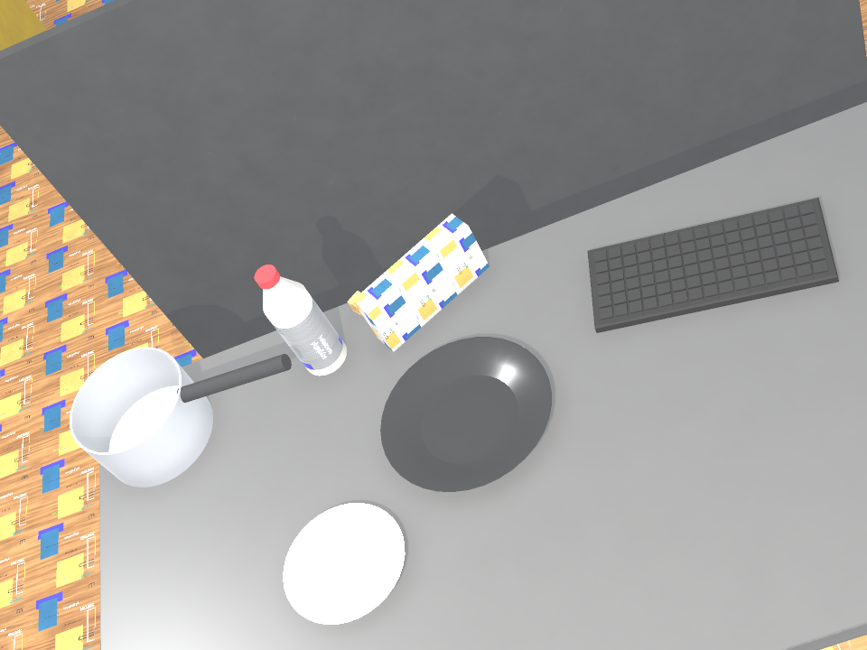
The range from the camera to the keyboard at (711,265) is 1.63 meters.
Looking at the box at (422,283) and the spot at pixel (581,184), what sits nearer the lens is the box at (422,283).
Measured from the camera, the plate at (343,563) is 1.58 meters away.
